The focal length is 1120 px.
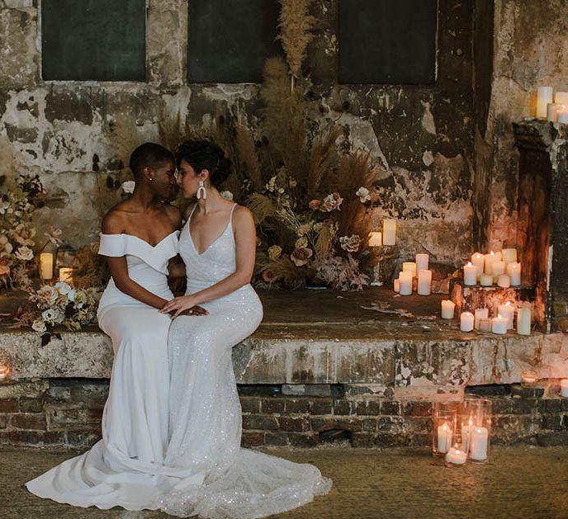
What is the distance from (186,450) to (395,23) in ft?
11.9

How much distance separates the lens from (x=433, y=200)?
778 centimetres

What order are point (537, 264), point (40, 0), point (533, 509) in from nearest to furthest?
point (533, 509)
point (537, 264)
point (40, 0)

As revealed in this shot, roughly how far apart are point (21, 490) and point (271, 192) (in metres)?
2.88

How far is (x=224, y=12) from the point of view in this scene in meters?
7.62

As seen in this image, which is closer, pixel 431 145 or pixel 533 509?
pixel 533 509

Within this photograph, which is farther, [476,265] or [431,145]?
[431,145]

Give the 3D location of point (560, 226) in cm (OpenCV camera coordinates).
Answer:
(150, -18, 608)

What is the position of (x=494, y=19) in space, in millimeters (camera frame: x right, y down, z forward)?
(1273, -1455, 6804)

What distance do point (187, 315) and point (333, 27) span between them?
9.08ft

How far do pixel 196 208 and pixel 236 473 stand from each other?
58.6 inches

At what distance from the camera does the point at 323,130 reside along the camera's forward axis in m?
7.71

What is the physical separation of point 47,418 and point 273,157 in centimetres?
261

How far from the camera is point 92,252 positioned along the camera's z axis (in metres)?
7.21

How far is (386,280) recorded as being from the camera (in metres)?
7.76

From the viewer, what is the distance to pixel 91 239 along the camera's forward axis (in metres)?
7.81

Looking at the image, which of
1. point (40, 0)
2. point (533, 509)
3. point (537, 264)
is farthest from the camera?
point (40, 0)

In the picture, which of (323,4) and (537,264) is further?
(323,4)

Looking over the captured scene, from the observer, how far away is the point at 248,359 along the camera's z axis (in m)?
5.92

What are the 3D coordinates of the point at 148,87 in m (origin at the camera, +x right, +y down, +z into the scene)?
(-0.93, -1.18, 7.64)

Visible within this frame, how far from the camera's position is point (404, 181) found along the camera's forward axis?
7.77 metres

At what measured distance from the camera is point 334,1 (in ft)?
24.9

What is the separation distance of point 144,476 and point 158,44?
11.1 ft
